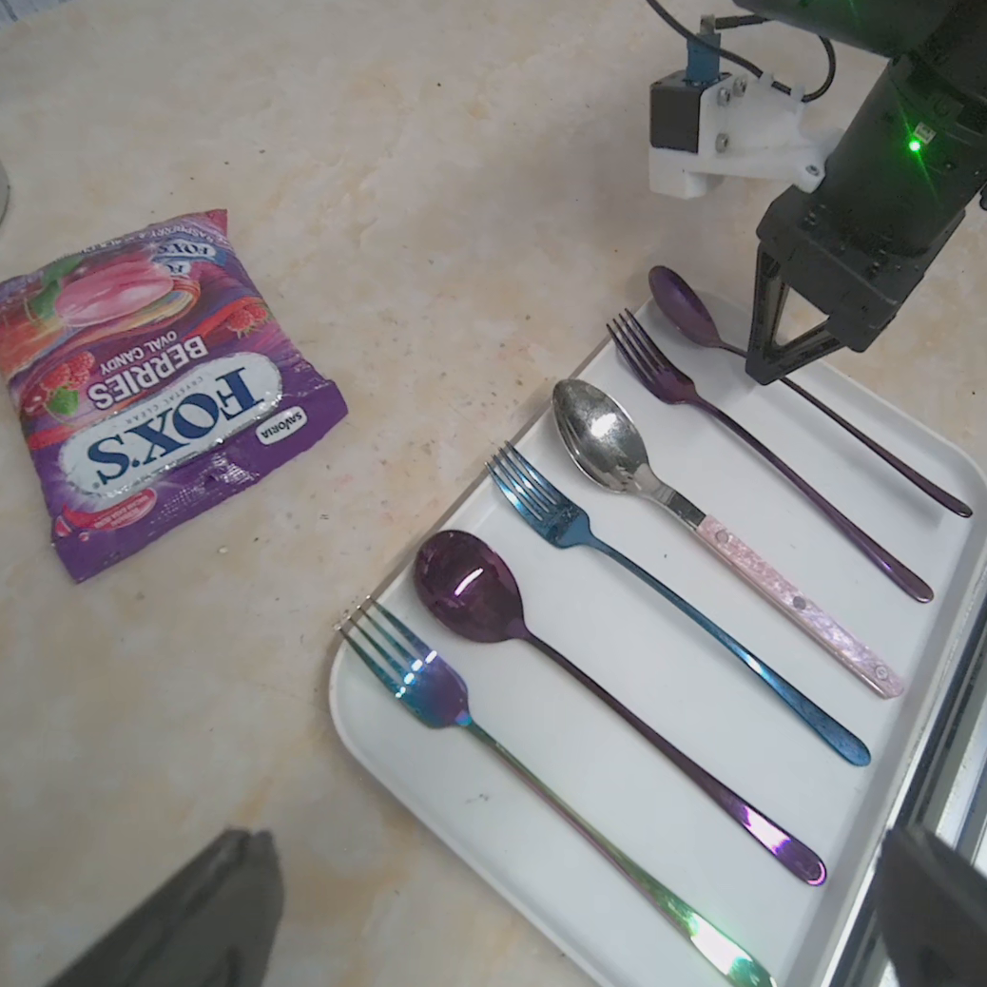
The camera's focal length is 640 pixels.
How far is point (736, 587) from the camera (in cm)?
30.4
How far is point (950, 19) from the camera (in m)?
0.21
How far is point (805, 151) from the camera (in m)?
0.28
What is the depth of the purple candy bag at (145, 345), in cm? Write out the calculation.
Real size ≈ 13.5 cm
Edges: (104, 244), (212, 506)
Apparent size = √((212 − 104)² + (506 − 244)²) = 283 px
Distance = focal length × real size / apparent size = 640 × 13.5 / 283 = 30.5 cm
